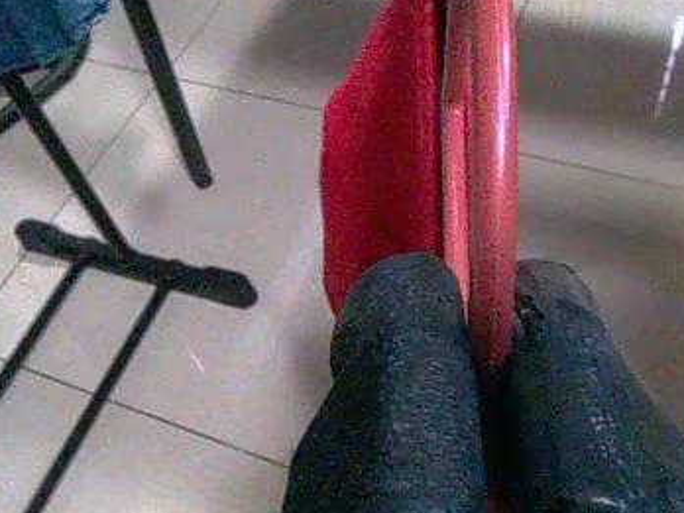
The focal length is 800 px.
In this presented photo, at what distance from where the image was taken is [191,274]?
3.536ft

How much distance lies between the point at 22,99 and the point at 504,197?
85.0 centimetres

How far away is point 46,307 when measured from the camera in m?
1.105

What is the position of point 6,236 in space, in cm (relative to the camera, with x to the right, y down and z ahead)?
(-49.0, -2.9, 120.0)

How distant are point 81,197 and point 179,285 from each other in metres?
0.180

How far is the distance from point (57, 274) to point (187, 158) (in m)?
0.244

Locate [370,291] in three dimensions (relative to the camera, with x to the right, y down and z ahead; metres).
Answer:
(0.003, 0.004, 0.078)

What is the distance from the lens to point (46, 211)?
1.215 m

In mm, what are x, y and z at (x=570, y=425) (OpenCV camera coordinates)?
(18, 14, 63)

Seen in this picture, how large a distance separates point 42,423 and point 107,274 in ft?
0.715

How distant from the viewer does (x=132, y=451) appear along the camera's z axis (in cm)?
98.3

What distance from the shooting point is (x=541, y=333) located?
72mm

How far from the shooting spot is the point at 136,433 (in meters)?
0.993

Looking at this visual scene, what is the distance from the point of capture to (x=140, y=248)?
115.5 centimetres

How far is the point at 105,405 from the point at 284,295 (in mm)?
261

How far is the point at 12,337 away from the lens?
1104mm

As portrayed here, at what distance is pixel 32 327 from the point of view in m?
1.091
